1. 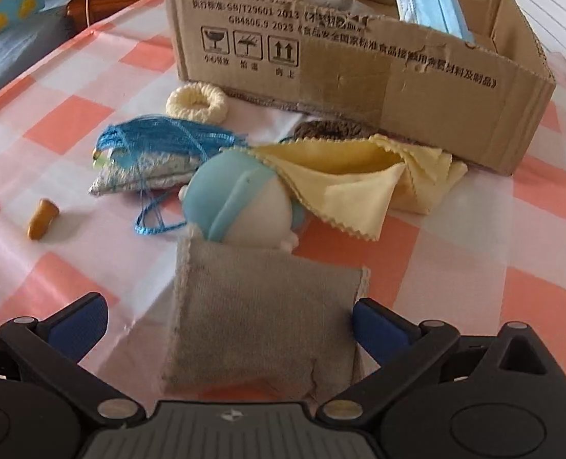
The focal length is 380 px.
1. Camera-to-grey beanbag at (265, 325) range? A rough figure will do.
Around 14cm.
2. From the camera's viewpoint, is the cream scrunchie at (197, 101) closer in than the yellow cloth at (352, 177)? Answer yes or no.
No.
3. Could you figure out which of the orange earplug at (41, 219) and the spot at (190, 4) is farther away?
The spot at (190, 4).
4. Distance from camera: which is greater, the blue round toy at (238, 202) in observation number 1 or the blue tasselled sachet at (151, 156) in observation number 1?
The blue tasselled sachet.
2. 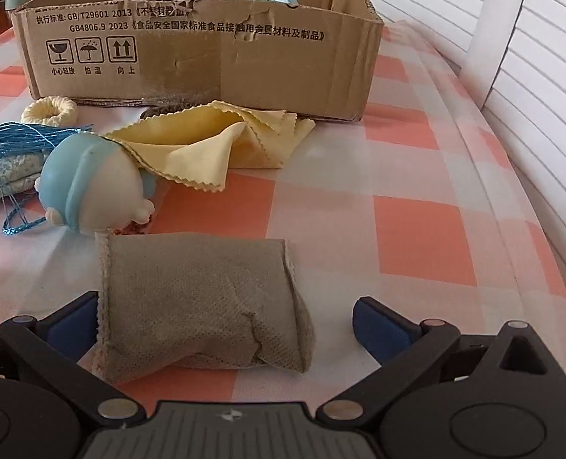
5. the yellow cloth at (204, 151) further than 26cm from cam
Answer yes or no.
No.
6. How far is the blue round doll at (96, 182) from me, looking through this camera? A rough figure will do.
Around 14cm.
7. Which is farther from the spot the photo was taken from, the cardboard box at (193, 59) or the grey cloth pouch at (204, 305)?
The cardboard box.
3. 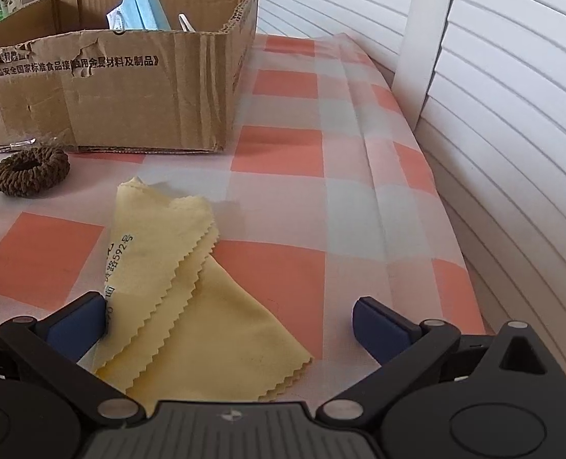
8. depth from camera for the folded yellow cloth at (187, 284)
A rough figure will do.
Around 14cm.
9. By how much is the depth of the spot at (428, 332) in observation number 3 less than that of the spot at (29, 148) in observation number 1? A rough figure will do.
13cm.
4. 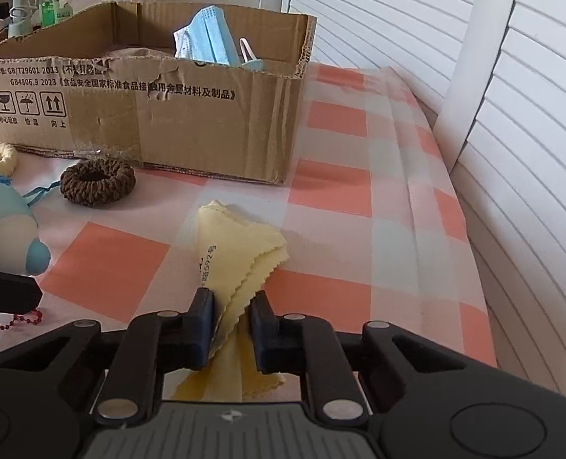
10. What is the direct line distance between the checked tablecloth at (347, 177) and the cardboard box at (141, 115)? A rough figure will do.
Around 15cm.
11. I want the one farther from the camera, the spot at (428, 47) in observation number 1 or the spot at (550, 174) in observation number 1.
The spot at (550, 174) in observation number 1.
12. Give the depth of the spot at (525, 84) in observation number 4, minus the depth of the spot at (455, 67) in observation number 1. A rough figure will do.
8cm.
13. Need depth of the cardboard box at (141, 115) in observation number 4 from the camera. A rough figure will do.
Around 22cm.
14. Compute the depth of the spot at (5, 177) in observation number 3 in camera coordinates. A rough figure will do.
Around 18cm.
